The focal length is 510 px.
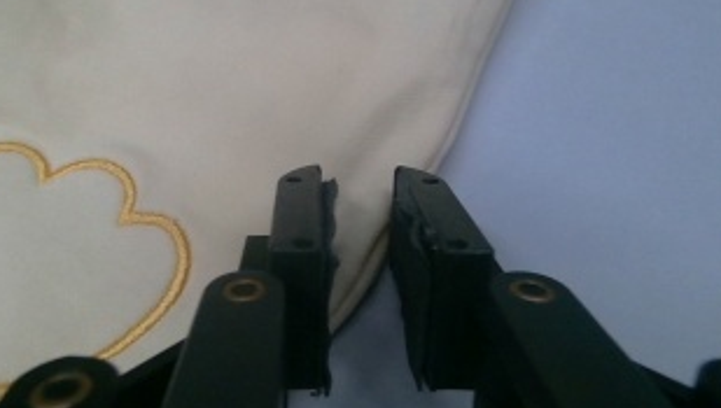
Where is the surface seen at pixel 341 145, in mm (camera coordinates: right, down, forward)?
(-4, -12, 108)

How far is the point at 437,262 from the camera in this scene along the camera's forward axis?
7.3 centimetres

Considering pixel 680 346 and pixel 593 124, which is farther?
pixel 593 124

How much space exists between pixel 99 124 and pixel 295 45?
5.2cm

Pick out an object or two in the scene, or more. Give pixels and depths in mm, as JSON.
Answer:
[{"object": "trousers", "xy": [171, 38], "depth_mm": 131}]

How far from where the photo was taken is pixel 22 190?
0.105 metres

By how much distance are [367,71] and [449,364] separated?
0.232 feet

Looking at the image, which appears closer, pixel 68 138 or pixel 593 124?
pixel 68 138

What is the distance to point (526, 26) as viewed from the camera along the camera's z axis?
0.148 meters

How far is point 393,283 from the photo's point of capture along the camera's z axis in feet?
0.310

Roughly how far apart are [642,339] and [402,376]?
0.052m

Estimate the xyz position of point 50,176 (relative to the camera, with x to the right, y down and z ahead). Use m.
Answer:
(-0.070, -0.006, 0.108)

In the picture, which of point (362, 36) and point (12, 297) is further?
point (362, 36)

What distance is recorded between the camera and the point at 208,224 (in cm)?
9.9

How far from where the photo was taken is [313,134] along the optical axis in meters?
0.111

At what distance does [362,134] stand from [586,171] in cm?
5.9

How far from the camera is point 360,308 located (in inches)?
3.65

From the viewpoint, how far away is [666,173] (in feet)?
0.425
